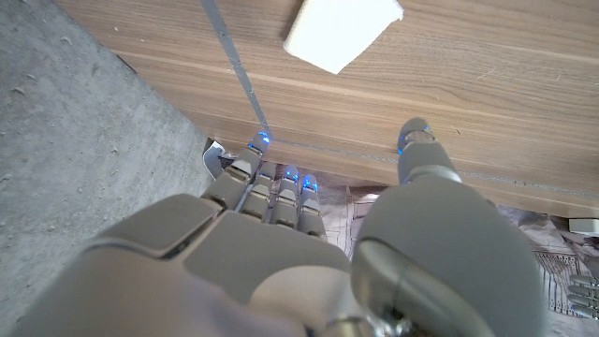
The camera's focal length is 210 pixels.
Input: Distance of the surface at (275, 95) from the lens? Roughly is fine.
Output: approximately 36 centimetres
Input: Where in the image can you see a sponge? Don't guess: give "missing" if it isn't shown.
Output: (342, 31)
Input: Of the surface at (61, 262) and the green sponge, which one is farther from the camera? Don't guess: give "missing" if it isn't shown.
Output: missing
